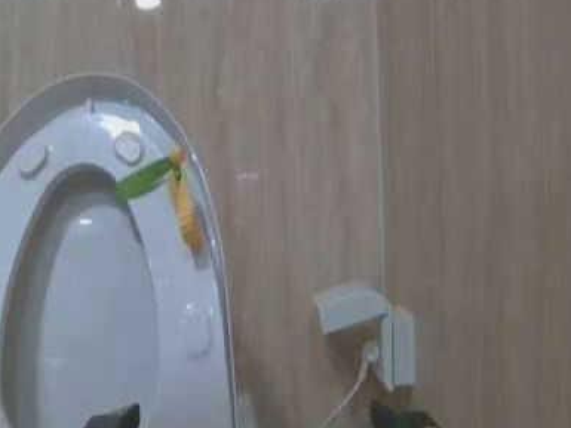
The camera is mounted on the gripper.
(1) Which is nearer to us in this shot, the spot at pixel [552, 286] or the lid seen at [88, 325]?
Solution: spot at pixel [552, 286]
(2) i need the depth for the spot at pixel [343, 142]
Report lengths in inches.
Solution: 38.0
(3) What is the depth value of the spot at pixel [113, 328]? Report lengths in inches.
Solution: 24.5
